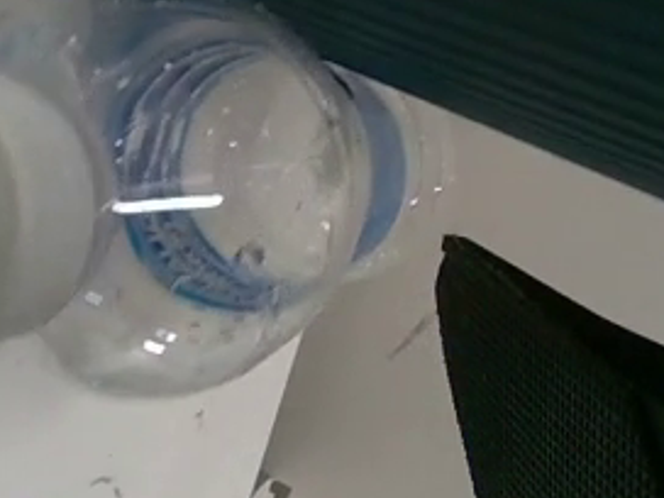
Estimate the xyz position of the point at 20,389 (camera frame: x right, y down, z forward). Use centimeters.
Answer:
(-7.1, 3.2, 21.6)

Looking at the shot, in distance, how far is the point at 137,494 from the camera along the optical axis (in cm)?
34.2

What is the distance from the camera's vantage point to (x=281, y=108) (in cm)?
16.0

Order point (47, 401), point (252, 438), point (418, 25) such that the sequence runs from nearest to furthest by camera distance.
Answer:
point (418, 25) → point (47, 401) → point (252, 438)

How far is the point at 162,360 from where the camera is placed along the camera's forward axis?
0.15 m

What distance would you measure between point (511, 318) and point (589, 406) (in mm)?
24

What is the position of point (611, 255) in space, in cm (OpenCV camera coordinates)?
(15.0, 0.2, 55.1)

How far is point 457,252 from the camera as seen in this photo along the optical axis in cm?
15.2

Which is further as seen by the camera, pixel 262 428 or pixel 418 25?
pixel 262 428

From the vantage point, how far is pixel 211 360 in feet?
0.54

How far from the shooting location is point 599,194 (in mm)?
545

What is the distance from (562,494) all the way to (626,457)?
1.7 centimetres

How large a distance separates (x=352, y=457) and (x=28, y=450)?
406 mm

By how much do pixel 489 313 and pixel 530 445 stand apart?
2.1 centimetres

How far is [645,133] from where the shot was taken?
157 mm

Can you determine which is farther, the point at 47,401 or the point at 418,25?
the point at 47,401

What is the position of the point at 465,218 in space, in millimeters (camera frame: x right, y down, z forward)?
(74, -18, 564)

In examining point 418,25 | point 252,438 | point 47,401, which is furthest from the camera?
point 252,438

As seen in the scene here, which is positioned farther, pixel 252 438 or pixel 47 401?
pixel 252 438

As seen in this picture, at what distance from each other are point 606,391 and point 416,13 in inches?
3.13

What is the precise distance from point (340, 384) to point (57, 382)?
1.267 feet

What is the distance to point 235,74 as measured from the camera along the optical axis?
152 millimetres

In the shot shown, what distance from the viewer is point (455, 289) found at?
151 millimetres
